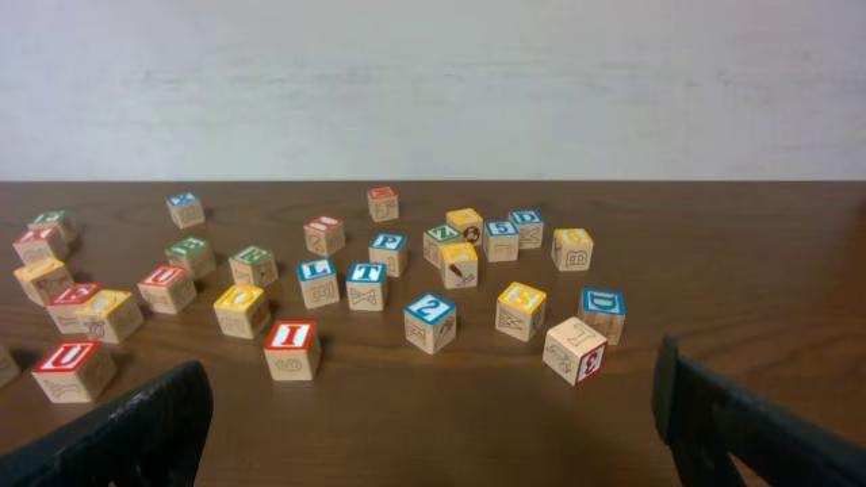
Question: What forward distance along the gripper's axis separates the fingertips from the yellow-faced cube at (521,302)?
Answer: 22.1 cm.

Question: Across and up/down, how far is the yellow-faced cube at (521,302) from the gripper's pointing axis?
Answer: 7.1 cm to the right, 11.4 cm down.

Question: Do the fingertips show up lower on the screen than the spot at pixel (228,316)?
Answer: Yes.

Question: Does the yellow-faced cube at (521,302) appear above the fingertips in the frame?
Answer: Yes.

